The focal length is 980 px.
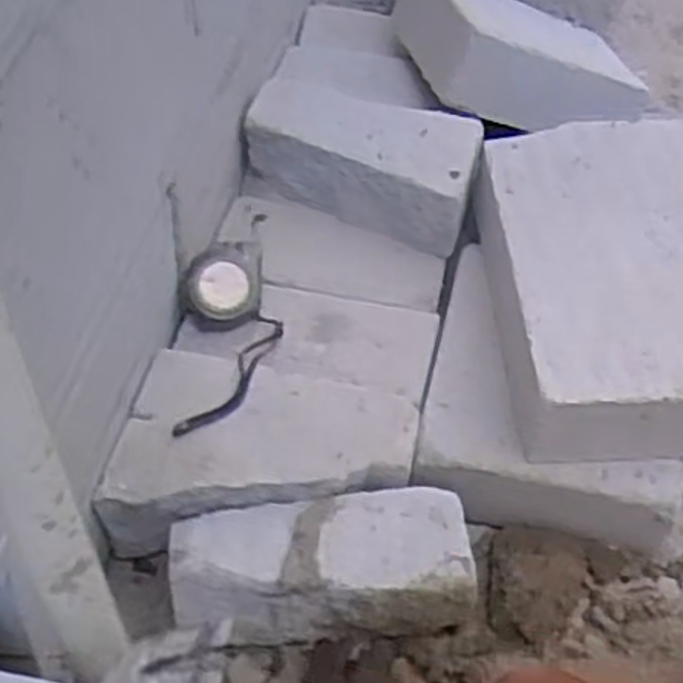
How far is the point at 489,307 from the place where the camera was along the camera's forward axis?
827mm

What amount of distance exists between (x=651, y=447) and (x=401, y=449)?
18.2cm

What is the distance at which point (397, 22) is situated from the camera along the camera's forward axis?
100.5 cm

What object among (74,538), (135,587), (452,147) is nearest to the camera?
(74,538)

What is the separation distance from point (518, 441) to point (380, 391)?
109mm

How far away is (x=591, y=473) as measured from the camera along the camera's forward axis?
712 millimetres

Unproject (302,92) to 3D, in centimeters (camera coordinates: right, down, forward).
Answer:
(-3.6, -22.8, 89.4)

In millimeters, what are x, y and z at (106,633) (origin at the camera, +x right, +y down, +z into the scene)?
(-117, 146, 517)

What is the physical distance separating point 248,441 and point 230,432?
1.4cm

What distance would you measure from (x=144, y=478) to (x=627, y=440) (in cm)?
33.6

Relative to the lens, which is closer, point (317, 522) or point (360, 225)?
point (317, 522)

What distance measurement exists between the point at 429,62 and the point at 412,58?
48 mm

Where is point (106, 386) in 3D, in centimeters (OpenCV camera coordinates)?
(-15.9, 3.0, 68.7)

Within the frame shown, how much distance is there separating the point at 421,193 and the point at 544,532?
0.29m

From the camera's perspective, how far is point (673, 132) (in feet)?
2.89

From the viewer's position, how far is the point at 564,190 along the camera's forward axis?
0.81 meters

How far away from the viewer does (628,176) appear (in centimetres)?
82.3

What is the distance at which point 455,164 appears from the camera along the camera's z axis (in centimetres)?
83.4

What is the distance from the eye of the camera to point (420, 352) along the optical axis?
0.79 m

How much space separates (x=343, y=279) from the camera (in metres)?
0.85

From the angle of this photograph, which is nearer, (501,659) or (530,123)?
(501,659)

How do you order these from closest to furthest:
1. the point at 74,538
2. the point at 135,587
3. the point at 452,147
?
the point at 74,538, the point at 135,587, the point at 452,147
